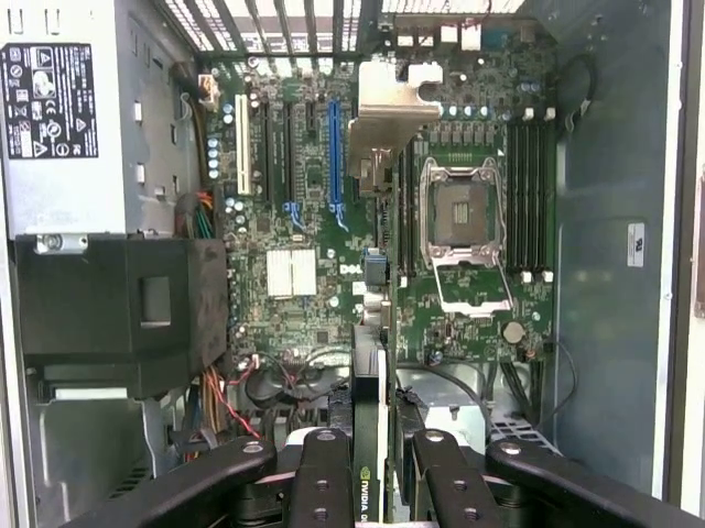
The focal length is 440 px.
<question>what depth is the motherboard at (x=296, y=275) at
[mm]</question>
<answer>The range from the camera to the motherboard at (x=296, y=275) is 397 millimetres.</answer>
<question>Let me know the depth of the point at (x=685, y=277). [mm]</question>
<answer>The depth of the point at (x=685, y=277) is 262 millimetres.</answer>
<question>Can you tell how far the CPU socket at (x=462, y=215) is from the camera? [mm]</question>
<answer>The scene depth at the CPU socket at (x=462, y=215) is 403 millimetres.</answer>
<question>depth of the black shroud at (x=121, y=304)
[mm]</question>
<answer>The z-distance from the camera to the black shroud at (x=121, y=304) is 253 millimetres.</answer>
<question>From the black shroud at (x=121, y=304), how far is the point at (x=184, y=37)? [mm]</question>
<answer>Measured in 3D, the distance from the black shroud at (x=121, y=304) to the point at (x=184, y=37) is 226 millimetres.</answer>
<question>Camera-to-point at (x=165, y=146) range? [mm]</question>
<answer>The estimated depth of the point at (x=165, y=146) from the camera is 317 millimetres.</answer>
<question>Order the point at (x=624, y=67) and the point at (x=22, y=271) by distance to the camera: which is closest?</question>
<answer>Of the point at (x=22, y=271) and the point at (x=624, y=67), the one nearer the lens is the point at (x=22, y=271).</answer>
